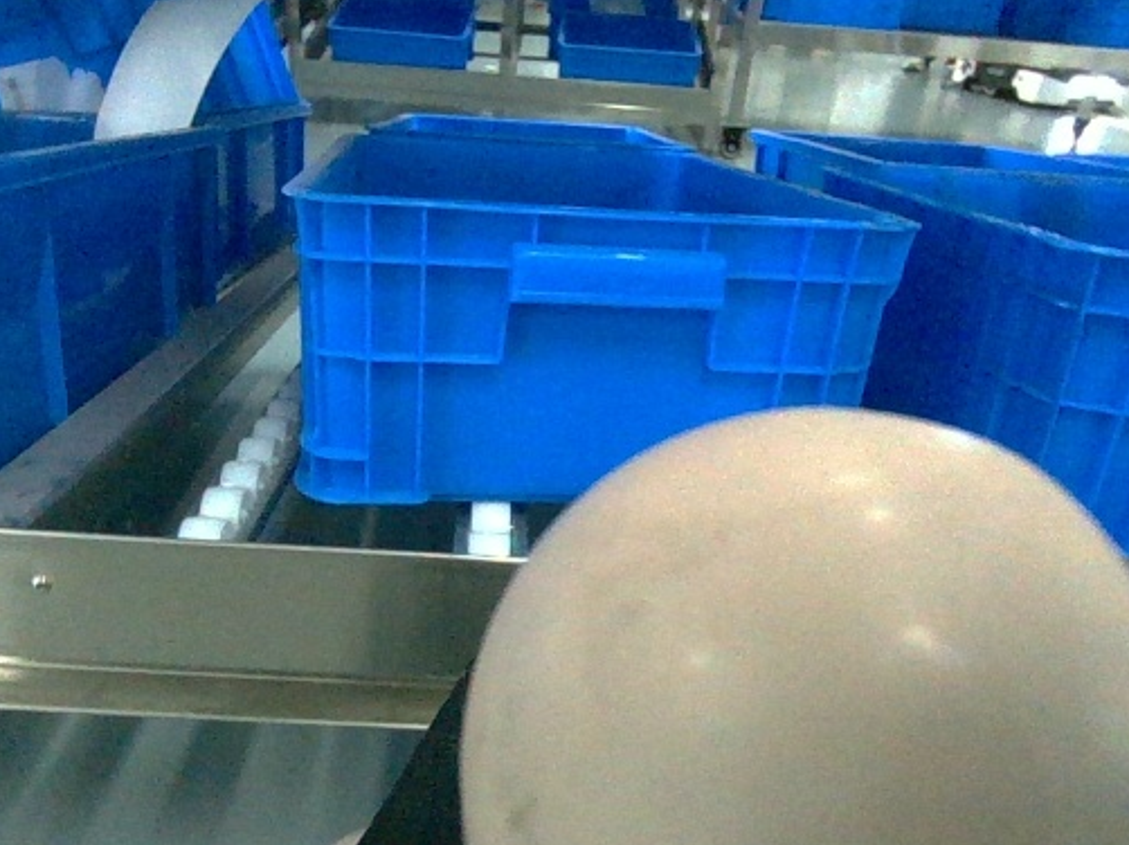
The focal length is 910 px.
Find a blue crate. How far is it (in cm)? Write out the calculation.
Location: (531, 309)
Opposite edges: (304, 317), (878, 317)
Span in the image = 878 - 304 = 574 px
Actual span: about 30.0 cm
Distance = focal length * actual span / span in the image = 910 * 30.0 / 574 = 47.6 cm
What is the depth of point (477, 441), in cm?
49.0
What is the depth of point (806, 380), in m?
0.494
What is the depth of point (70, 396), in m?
0.543
